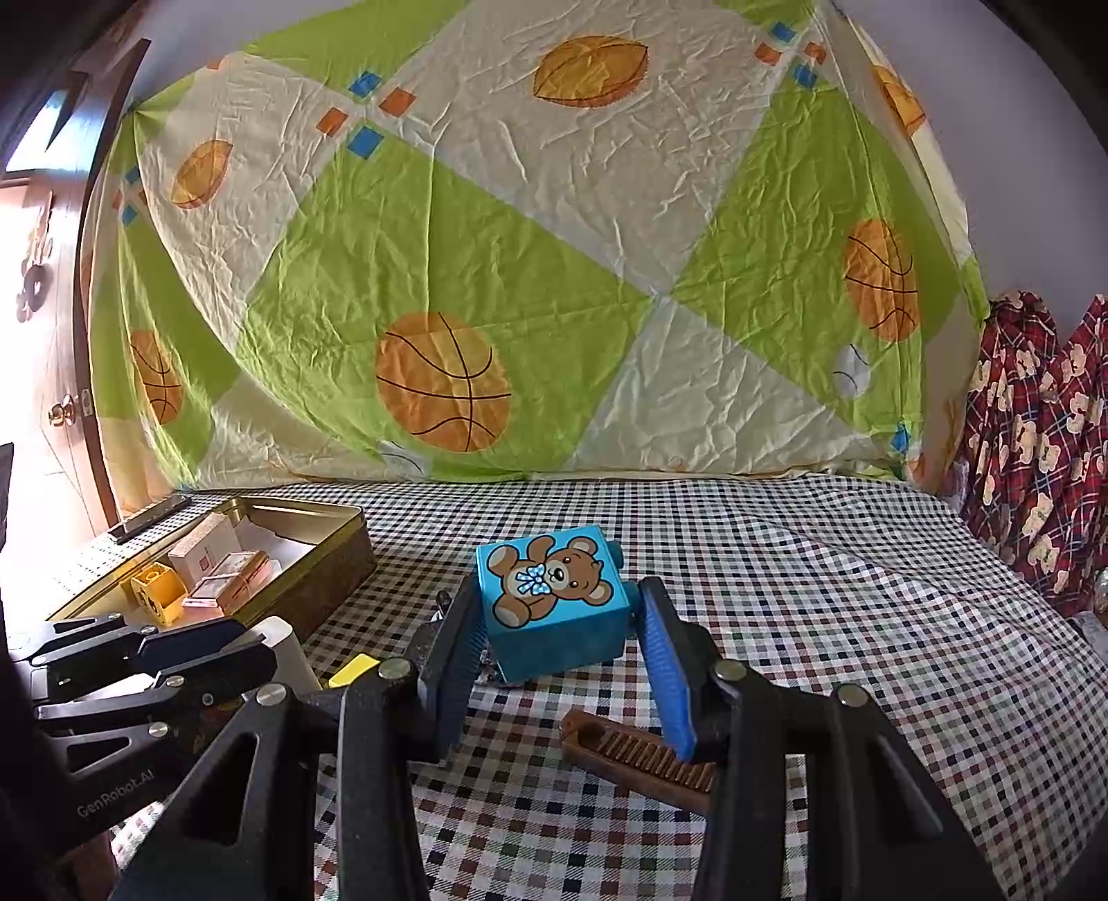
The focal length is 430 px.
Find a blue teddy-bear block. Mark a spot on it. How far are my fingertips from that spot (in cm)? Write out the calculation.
Where the fingertips would meet: pixel (562, 594), depth ≈ 12.9 cm
Blue teddy-bear block: pixel (555, 601), depth ≈ 10.6 cm
Ahead = object depth − fingertip depth = 10.6 − 12.9 = -2.3 cm
Right of the fingertips ≈ -0.2 cm
Down from the fingertips ≈ -0.5 cm
Total distance = √(ahead² + right² + down²) = √((-2.3)² + (-0.2)² + (-0.5)²) = 2.4 cm
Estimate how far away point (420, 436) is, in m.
0.466
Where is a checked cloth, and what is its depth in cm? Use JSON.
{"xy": [821, 580], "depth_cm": 28.3}
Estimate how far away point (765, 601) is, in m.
0.269
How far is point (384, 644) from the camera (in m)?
0.245
